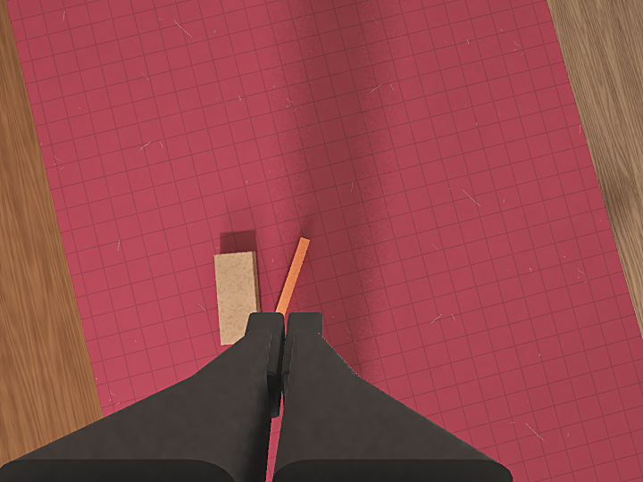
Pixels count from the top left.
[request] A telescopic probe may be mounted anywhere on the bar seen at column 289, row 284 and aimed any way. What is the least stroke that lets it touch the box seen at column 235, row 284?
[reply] 1.3cm
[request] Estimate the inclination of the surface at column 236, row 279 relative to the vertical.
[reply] 90 degrees
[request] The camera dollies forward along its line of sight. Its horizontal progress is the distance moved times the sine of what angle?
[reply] 2 degrees
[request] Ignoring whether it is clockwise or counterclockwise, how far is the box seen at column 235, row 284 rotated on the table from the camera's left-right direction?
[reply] 85 degrees
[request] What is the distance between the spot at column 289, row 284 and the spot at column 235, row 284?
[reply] 4.9cm
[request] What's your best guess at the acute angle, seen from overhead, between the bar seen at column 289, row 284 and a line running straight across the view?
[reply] 71 degrees
